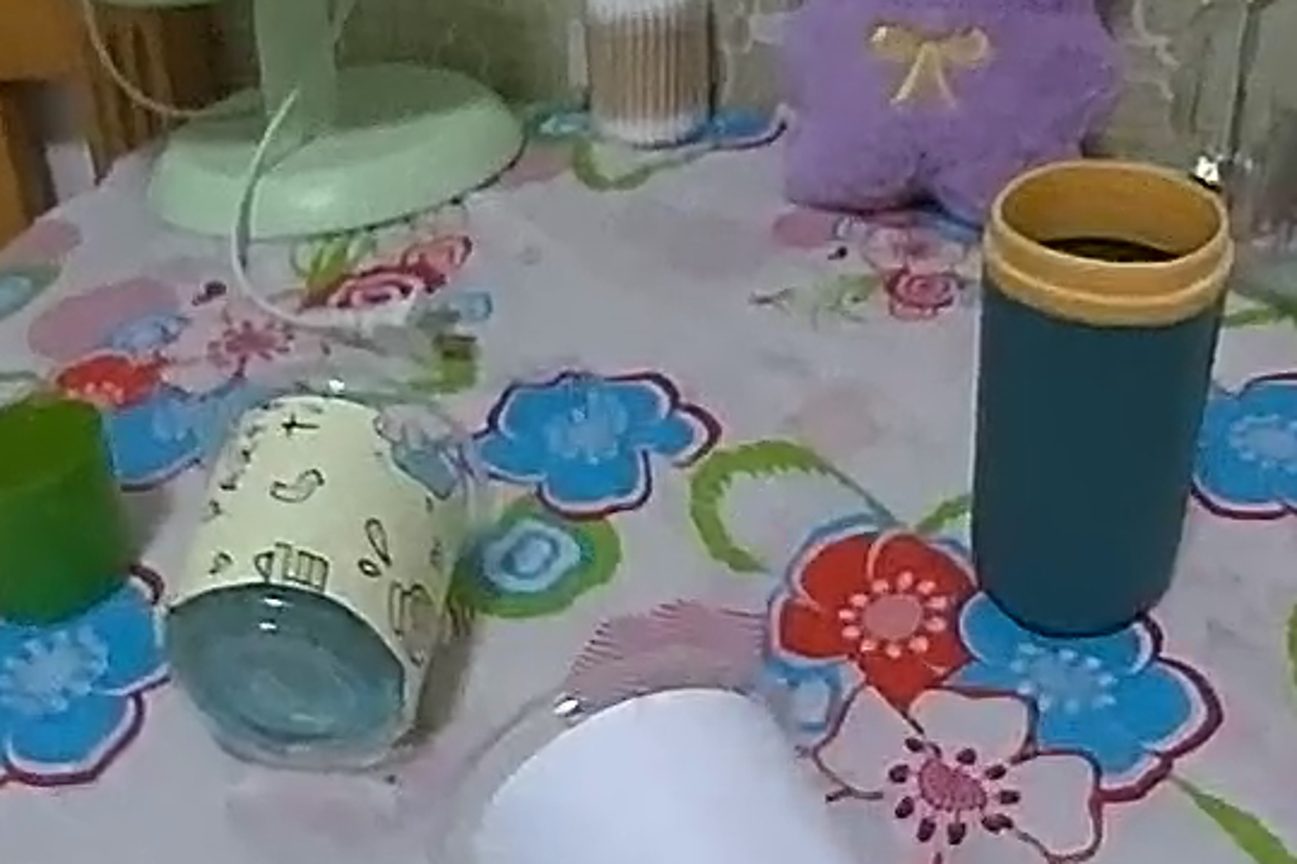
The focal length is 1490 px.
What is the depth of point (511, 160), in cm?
65.1
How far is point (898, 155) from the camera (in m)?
0.57
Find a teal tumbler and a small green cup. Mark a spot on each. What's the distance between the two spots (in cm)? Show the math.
Teal tumbler: pixel (1108, 258), depth: about 35.5 cm
Small green cup: pixel (37, 509), depth: about 36.7 cm
Gap in the image plane: about 29.0 cm
Depth gap = 36.7 - 35.5 = 1.2 cm
Distance = sqrt(gap in the image plane^2 + depth gap^2) = sqrt(29.0^2 + 1.2^2) = 29.0 cm
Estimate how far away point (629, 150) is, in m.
0.66
